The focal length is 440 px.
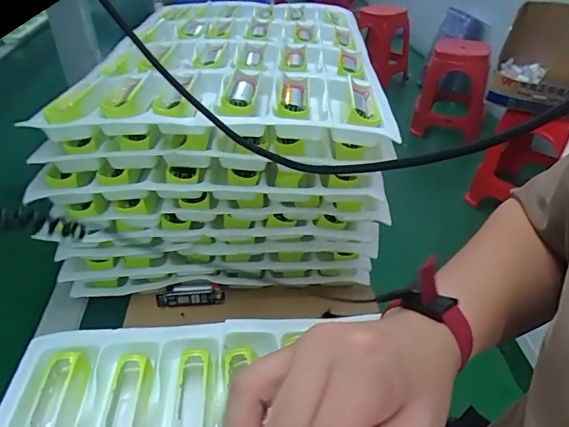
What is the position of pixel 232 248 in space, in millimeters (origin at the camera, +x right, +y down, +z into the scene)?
(-50, 34, 431)

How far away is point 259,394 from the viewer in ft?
0.687

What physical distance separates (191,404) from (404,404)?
20.0 centimetres

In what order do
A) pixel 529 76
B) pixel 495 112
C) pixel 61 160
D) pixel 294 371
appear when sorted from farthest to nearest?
pixel 495 112
pixel 529 76
pixel 61 160
pixel 294 371

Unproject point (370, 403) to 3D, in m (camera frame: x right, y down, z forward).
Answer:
(0.037, 0.082, 0.190)

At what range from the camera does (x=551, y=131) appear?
66.37 inches

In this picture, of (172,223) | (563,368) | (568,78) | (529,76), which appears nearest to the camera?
(563,368)

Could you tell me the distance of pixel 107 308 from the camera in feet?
1.550

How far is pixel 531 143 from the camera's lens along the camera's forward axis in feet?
6.423

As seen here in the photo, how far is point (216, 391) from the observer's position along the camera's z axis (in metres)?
0.357

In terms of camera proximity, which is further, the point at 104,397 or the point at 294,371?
the point at 104,397

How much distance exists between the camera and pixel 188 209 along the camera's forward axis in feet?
1.296

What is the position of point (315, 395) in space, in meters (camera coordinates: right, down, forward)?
(0.014, 0.081, 0.197)

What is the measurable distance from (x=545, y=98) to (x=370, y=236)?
1.451 meters

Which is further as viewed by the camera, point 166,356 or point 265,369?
point 166,356

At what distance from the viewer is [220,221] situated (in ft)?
1.351

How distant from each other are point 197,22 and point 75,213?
13.51 inches

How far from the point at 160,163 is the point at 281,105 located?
12.2 cm

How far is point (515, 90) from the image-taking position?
155.3 centimetres

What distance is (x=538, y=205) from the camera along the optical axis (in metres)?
0.354

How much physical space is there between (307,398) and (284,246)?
240 millimetres

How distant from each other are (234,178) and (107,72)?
0.658ft

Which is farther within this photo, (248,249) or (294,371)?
(248,249)
